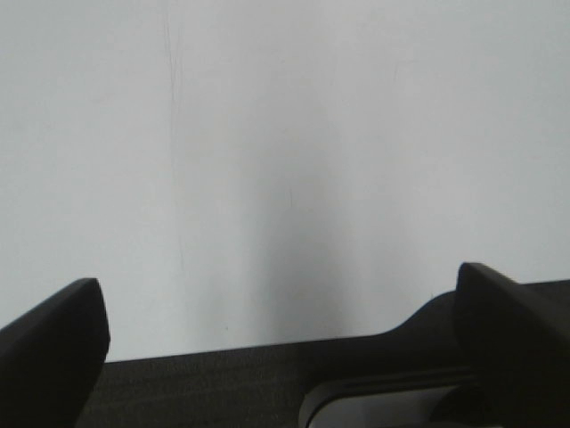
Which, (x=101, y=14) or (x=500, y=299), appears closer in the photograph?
(x=500, y=299)

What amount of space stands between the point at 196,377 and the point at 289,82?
223mm

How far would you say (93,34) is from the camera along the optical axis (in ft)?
1.10

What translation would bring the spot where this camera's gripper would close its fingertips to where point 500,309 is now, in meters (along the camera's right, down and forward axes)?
(0.049, -0.006, -0.021)

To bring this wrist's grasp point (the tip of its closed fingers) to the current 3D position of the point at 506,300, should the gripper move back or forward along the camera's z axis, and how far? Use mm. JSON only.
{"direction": "back", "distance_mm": 24}

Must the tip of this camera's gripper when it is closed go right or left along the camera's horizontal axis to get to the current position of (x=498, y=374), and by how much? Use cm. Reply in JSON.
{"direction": "right", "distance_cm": 5.0}

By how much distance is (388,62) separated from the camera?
0.34 meters

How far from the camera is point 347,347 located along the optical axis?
307mm

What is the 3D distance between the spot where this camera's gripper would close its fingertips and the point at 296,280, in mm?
197

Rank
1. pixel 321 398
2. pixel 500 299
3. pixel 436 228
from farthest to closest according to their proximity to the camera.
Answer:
pixel 436 228 > pixel 321 398 > pixel 500 299

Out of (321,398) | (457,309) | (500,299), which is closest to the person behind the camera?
(500,299)

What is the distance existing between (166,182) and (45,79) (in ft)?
0.39

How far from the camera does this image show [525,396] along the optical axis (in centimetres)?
9.2

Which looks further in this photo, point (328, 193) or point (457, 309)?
point (328, 193)

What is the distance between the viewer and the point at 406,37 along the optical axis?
0.35 m

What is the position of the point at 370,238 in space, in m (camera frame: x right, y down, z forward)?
(0.064, 0.032, 0.323)

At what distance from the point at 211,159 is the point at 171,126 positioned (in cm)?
3.9

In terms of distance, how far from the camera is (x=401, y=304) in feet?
1.03

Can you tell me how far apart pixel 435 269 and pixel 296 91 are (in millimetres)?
168

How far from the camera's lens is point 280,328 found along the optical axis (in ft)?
1.01

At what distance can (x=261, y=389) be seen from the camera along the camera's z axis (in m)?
0.30

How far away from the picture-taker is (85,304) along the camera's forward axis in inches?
4.27

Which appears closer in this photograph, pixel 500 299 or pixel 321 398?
pixel 500 299

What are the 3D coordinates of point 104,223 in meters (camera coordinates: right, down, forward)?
(-0.128, 0.021, 0.317)

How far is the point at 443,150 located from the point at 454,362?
5.98 inches

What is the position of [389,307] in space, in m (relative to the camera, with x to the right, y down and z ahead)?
(0.076, 0.080, 0.314)

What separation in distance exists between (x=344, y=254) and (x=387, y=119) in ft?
0.35
